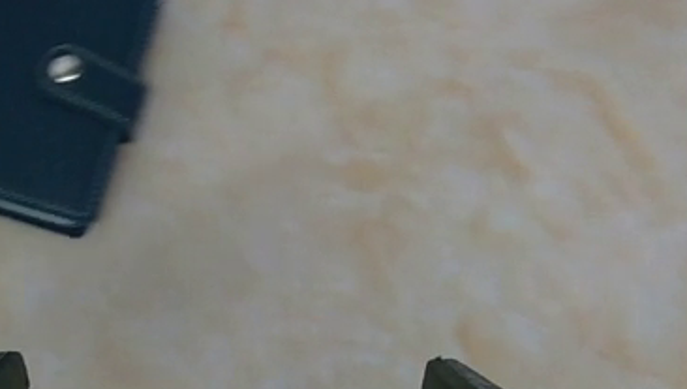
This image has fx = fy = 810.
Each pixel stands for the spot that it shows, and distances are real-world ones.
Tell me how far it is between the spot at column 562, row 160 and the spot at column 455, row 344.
3.7 in
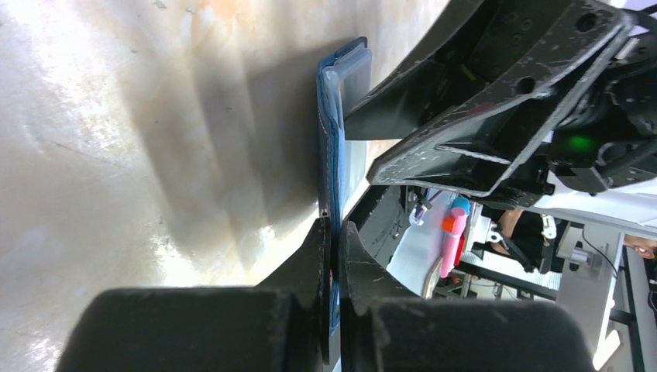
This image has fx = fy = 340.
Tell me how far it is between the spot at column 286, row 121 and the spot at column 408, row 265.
17.7 in
